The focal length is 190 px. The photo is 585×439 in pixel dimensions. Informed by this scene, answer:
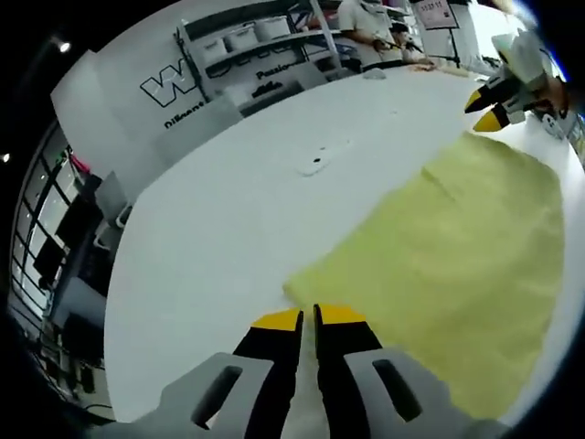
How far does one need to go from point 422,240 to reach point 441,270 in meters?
0.03

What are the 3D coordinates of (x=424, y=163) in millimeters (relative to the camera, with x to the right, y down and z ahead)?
(161, -71, 198)

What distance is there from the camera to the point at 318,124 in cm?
38.1

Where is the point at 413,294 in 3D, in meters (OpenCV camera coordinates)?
(0.080, 0.052, 0.108)

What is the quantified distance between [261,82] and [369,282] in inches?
106.09

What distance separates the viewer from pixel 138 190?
1736 mm

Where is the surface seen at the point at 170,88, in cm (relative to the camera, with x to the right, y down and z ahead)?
(-145.4, -150.8, 148.3)

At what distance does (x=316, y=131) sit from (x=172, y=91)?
2.28 m

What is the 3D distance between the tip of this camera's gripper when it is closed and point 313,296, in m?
0.02

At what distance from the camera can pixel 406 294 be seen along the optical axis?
0.11m

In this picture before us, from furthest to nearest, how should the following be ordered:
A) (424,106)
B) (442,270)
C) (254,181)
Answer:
(424,106) > (254,181) > (442,270)

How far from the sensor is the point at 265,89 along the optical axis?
1.64 m

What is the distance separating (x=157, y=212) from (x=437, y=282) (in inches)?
20.13

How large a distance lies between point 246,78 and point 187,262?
100.43 inches

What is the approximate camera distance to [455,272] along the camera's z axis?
0.10 meters

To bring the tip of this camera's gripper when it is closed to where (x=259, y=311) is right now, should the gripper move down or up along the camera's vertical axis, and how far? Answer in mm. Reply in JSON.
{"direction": "down", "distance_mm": 25}

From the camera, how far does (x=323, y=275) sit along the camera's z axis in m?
0.15

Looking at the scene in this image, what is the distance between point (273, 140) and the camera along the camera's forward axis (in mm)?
396

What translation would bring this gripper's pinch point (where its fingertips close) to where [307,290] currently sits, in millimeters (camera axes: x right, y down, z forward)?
(11, 4, 17)

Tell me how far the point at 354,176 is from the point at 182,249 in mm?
250

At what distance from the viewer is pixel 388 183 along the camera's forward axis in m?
0.20

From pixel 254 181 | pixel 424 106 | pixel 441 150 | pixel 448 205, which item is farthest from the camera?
pixel 424 106

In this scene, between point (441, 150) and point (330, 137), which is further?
point (330, 137)

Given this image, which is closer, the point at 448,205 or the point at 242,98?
the point at 448,205

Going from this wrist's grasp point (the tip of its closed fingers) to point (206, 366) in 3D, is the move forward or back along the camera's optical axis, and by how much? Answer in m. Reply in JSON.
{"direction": "back", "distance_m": 0.075}

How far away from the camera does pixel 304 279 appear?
149mm

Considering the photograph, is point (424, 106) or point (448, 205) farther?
point (424, 106)
